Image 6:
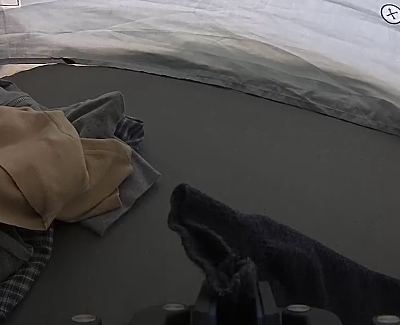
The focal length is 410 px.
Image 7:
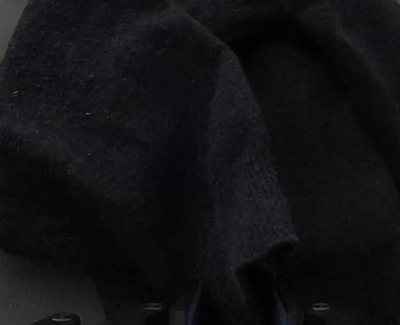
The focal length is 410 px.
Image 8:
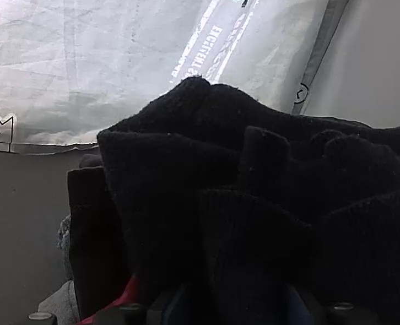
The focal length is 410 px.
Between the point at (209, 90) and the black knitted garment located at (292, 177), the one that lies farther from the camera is the point at (209, 90).
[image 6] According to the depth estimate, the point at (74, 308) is 31 centimeters from the camera.
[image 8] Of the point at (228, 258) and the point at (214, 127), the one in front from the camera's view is the point at (228, 258).
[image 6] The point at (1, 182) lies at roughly 30 centimeters from the camera.
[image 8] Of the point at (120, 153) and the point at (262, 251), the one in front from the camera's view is the point at (262, 251).
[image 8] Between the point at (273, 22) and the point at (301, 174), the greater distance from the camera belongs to the point at (273, 22).
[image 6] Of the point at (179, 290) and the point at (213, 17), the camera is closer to the point at (179, 290).
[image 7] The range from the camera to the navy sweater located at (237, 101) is 17 centimeters.
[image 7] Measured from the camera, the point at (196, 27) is 19 centimeters away.
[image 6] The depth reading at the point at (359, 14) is 46 centimeters.
